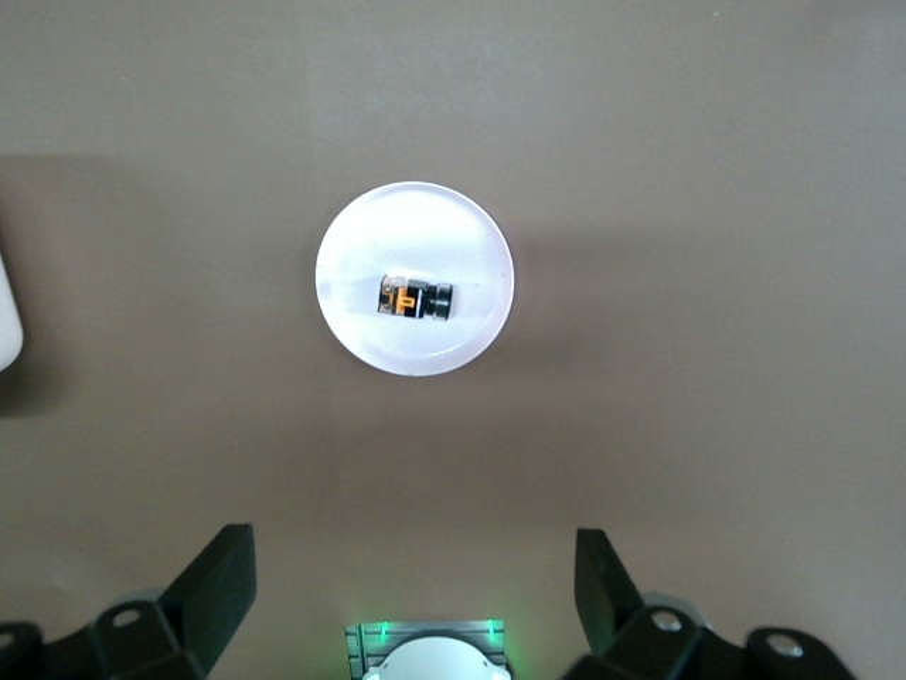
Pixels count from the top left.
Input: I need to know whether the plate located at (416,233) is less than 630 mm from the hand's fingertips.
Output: Yep.
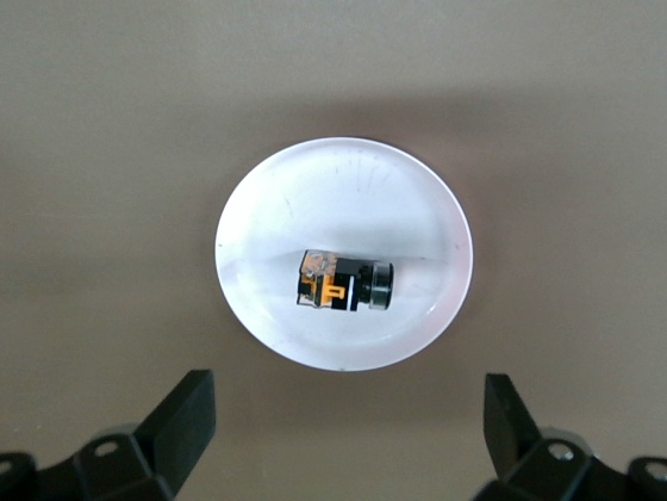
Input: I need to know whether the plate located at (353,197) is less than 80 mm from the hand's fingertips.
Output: Nope.
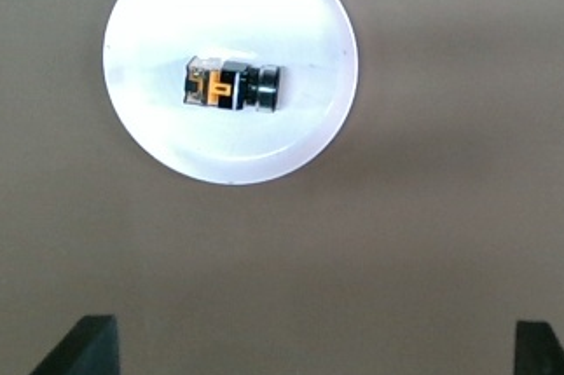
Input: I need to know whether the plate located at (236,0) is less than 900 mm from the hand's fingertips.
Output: Yep.
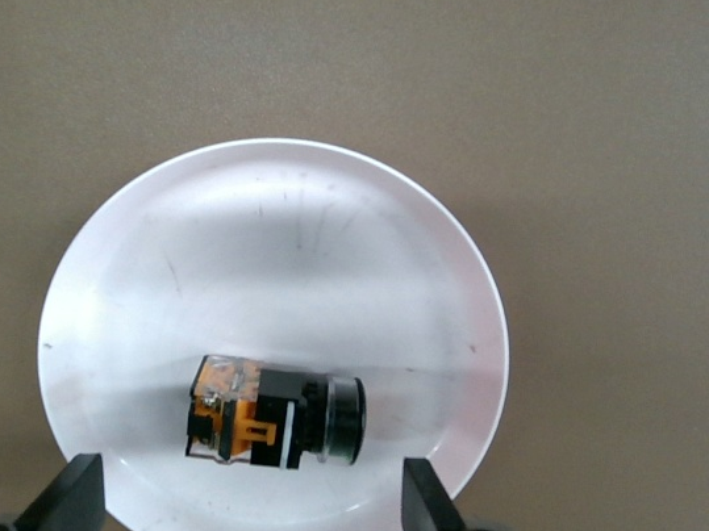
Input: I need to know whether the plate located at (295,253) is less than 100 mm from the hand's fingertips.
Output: Yep.
